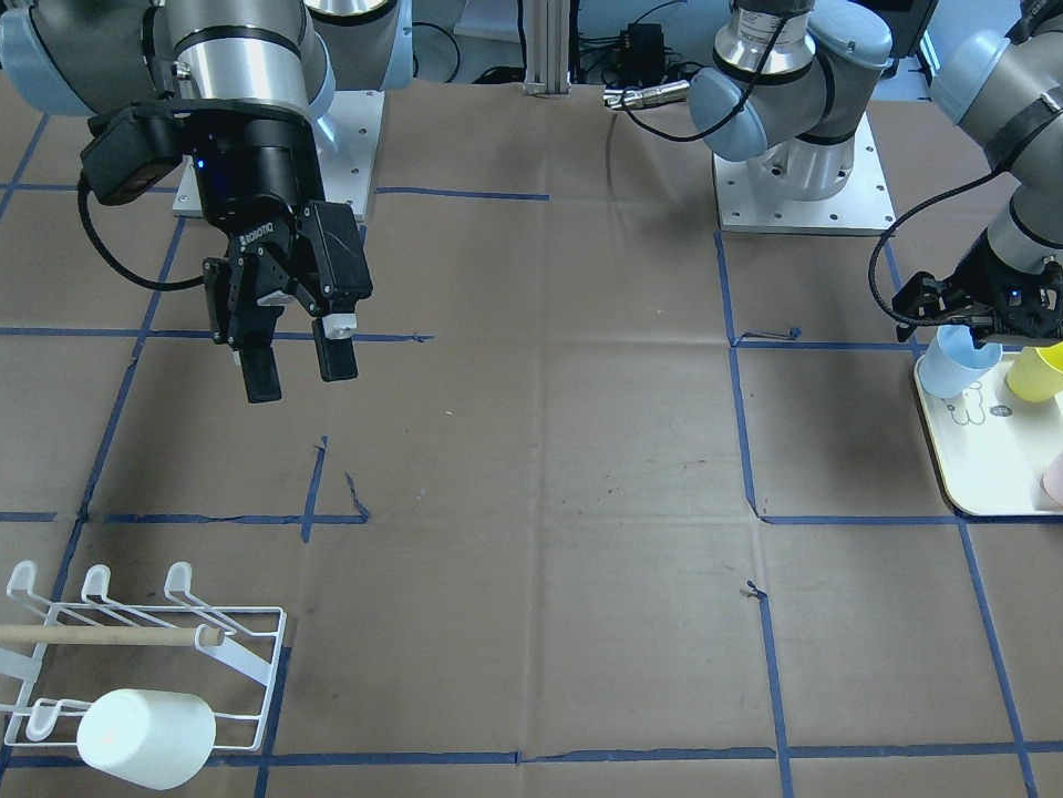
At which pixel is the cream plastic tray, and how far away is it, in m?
(993, 448), 0.921 m
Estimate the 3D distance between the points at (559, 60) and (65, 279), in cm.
73.2
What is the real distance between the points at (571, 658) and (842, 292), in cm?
59.7
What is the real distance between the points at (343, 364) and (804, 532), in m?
0.575
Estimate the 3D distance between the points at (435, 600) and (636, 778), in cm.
26.4
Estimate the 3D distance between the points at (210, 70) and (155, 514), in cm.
54.7
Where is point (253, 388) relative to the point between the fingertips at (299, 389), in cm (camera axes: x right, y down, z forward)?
-4.0, -0.1, 2.1
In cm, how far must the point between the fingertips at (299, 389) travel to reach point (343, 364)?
5.6
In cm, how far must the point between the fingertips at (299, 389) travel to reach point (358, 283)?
8.9
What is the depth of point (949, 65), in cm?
68.1
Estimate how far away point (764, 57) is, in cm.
85.3
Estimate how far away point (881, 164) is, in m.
1.153
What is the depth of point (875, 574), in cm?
83.9
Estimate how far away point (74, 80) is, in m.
0.561
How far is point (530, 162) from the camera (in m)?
1.120
